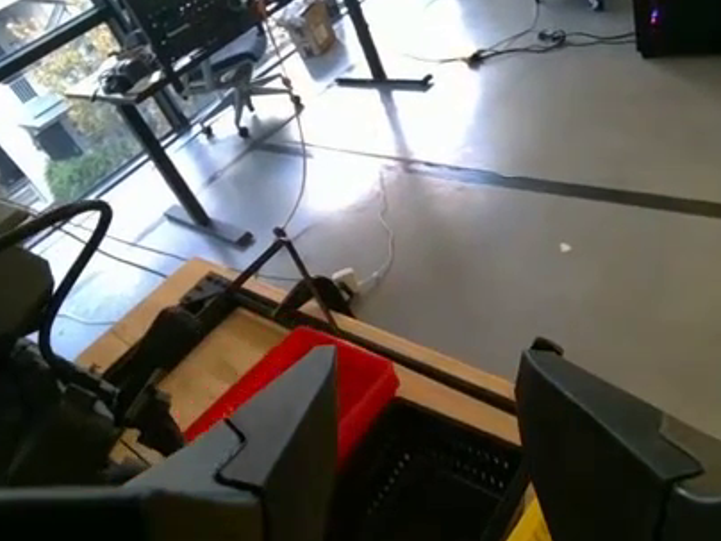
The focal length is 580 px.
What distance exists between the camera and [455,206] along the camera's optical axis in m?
2.308

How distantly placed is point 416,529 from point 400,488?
0.108 feet

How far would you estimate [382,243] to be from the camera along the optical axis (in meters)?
2.302

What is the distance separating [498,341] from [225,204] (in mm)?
1813

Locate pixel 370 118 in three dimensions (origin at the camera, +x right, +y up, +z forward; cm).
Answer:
(5.5, 82.9, 318.4)

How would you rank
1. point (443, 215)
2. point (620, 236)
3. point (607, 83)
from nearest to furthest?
point (620, 236) → point (443, 215) → point (607, 83)

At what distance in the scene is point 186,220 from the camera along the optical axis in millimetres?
3049

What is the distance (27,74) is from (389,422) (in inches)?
155.35

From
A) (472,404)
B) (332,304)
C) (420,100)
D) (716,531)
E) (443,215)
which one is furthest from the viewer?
(420,100)

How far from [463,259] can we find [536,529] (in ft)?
5.798

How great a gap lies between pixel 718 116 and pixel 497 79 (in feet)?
3.767

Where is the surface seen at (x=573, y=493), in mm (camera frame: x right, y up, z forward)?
(30, -32, 81)

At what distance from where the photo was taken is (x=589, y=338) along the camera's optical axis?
1.606 metres

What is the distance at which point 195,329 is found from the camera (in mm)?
433

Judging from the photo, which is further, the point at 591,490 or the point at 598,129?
the point at 598,129

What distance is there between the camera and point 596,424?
0.074 metres

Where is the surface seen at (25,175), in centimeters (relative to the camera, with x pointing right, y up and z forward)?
(-209.7, 59.3, 368.1)

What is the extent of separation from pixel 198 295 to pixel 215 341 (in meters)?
0.087

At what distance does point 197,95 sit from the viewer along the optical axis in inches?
140.06

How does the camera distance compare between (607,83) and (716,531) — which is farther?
(607,83)

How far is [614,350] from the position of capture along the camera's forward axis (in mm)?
1547

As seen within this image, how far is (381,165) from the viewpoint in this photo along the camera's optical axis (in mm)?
2769

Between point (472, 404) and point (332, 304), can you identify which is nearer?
point (472, 404)
